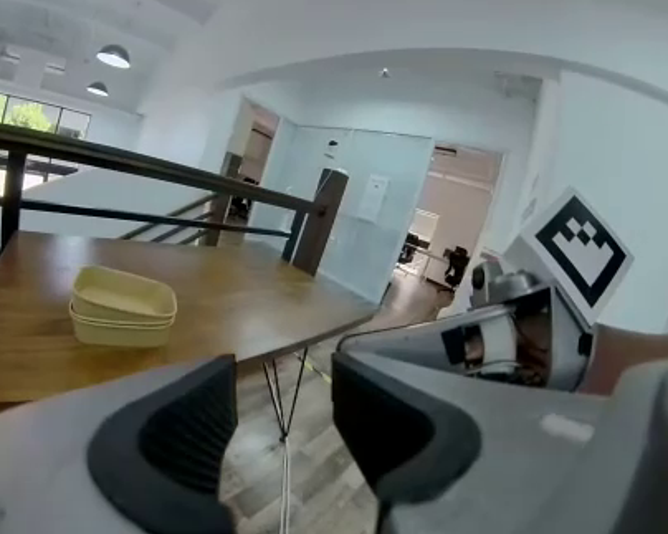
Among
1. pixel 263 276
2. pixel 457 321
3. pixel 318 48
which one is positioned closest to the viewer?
pixel 457 321

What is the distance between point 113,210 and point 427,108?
3399mm

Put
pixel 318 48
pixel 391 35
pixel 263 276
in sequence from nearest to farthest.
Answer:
pixel 263 276 → pixel 391 35 → pixel 318 48

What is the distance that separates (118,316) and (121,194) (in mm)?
2106

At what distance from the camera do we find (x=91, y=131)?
3.296 m

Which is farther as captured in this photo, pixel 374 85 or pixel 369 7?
pixel 374 85

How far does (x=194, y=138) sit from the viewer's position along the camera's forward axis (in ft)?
9.371

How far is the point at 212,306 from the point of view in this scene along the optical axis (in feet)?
1.720

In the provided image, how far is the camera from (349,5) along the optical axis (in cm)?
134.5

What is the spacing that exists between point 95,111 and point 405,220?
257.93 inches

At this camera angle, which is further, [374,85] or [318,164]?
[318,164]

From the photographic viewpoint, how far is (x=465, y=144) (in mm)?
2671

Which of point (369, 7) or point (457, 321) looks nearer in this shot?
point (457, 321)

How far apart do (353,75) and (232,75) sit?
182.6cm

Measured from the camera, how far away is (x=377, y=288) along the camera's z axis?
345.3cm

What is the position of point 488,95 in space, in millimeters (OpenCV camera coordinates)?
(1925, -1924, 2415)

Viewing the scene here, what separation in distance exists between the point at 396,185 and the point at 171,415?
342.8 centimetres

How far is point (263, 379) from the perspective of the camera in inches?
52.60

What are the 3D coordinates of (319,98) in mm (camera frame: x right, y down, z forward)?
(-128, -2615, 3385)

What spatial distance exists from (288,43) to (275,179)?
7.840 feet

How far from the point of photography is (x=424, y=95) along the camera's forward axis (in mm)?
2735

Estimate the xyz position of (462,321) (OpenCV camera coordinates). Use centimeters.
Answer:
(7.1, 3.1, 13.6)

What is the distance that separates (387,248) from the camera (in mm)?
3336
